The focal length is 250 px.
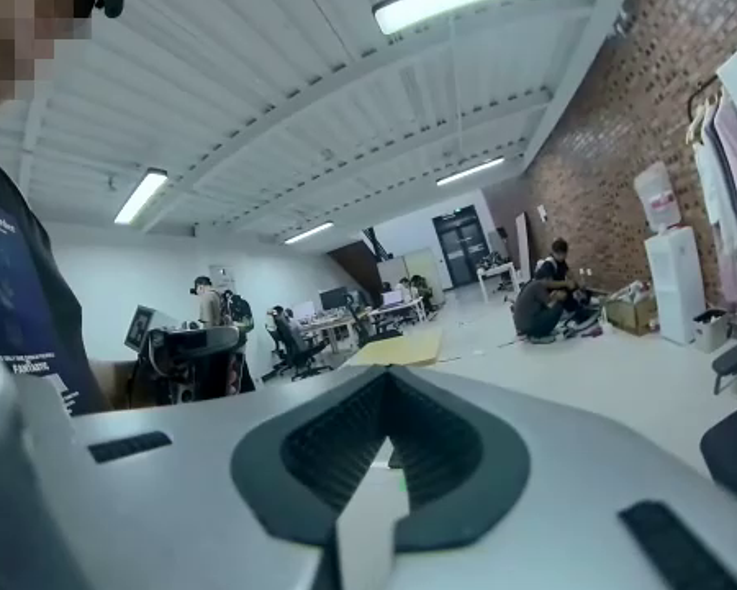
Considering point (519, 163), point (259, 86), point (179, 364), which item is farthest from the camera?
point (519, 163)

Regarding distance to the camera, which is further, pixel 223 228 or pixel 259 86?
pixel 223 228

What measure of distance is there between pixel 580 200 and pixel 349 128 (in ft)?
10.29

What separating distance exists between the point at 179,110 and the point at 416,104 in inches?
92.64

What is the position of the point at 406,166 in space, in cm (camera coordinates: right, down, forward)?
(63.4, -213.7, 373.8)

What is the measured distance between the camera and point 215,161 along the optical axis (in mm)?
2138

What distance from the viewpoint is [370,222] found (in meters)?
4.85

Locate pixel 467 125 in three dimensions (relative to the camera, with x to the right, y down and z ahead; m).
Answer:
(1.261, -2.126, 2.535)

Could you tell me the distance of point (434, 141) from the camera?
2.73 m

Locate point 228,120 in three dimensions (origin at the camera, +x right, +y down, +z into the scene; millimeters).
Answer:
(-1334, -1535, 1772)

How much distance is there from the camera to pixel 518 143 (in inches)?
139.66

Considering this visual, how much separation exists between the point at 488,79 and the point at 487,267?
12.927 ft

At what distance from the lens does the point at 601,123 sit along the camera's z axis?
1.44 m

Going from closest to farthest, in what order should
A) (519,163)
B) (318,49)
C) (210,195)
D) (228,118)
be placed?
(318,49), (228,118), (210,195), (519,163)

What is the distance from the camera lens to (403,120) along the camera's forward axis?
2.45m

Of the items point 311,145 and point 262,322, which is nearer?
point 311,145

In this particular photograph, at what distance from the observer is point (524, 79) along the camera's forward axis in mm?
1873

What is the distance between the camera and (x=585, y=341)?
2.01m

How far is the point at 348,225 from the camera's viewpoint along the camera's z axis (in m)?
4.99

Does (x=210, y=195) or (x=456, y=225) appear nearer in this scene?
(x=210, y=195)

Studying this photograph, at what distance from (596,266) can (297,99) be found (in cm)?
410.0

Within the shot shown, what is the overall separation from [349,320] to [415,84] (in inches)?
132.99

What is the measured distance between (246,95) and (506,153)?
4.33 meters
